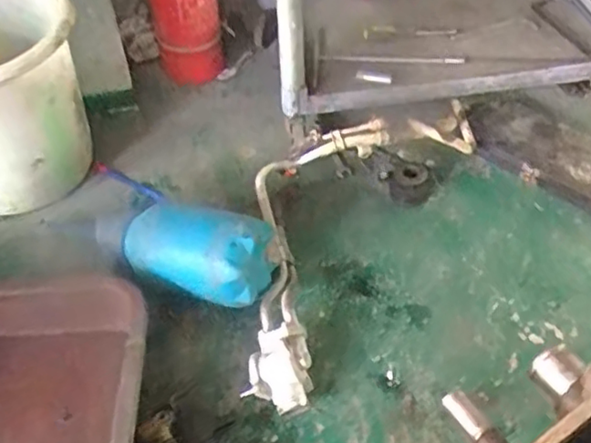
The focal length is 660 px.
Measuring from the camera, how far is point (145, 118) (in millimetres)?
1301

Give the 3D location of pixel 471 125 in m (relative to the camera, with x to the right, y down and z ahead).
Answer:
(0.320, -0.176, 1.183)

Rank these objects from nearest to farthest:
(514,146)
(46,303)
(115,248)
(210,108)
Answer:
(46,303)
(115,248)
(514,146)
(210,108)

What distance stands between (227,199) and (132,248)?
0.678 feet

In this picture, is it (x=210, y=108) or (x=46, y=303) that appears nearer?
(x=46, y=303)

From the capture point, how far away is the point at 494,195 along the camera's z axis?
1.122 meters

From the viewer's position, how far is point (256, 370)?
0.878m

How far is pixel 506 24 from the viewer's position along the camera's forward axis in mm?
1237

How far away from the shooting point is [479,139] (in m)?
1.176

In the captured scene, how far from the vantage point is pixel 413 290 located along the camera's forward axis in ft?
3.351

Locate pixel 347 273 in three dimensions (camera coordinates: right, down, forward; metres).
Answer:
(0.082, 0.082, 1.045)

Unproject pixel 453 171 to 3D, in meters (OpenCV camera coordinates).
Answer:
(0.280, -0.088, 1.150)

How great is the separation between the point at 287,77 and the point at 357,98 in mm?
133

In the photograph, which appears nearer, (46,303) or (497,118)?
(46,303)

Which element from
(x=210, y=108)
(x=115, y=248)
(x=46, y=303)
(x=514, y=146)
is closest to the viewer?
(x=46, y=303)

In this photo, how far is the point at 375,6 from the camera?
132.5cm

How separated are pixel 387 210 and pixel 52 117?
21.79 inches

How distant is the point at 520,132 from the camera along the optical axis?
1185mm

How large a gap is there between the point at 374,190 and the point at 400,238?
10.4 cm

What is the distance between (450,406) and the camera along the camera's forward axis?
0.432 meters

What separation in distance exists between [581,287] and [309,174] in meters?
0.481

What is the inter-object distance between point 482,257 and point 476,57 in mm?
392
